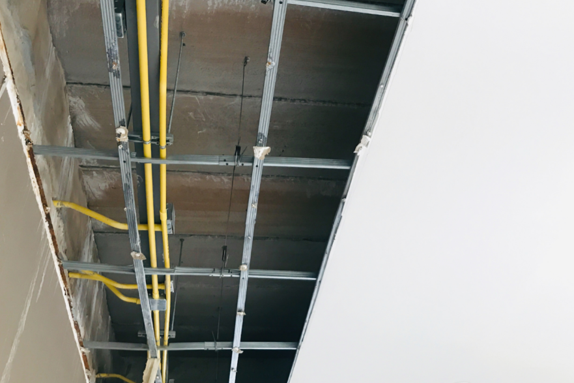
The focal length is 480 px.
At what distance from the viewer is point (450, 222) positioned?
7.33 feet

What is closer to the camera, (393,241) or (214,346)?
(393,241)

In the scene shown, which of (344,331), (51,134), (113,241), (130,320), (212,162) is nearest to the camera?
(212,162)

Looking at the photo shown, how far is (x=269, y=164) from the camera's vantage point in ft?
6.90

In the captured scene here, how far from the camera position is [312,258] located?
3560mm

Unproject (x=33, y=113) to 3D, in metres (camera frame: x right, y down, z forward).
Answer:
(-1.12, -0.35, 2.15)

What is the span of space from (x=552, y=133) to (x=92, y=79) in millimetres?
2219

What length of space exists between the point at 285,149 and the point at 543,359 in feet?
7.03

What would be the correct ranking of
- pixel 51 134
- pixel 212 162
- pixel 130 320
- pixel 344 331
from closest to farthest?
pixel 212 162 < pixel 51 134 < pixel 344 331 < pixel 130 320

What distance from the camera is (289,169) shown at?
9.53ft

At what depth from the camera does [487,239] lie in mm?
2321

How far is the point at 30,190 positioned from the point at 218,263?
167 centimetres

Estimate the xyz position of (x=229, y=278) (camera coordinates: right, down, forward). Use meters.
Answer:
(-0.47, 0.70, 3.86)

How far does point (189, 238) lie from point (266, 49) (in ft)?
5.12

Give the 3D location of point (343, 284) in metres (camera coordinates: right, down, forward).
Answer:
(0.30, 0.50, 2.56)

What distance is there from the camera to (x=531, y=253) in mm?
2411

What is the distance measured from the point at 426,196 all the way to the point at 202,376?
3.57 metres

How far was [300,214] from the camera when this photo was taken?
128 inches

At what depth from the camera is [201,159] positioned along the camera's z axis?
6.62 feet

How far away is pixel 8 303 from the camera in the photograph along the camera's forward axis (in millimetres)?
1996

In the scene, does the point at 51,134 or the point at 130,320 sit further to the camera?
the point at 130,320

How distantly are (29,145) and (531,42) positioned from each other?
2058mm

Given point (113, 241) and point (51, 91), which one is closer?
point (51, 91)
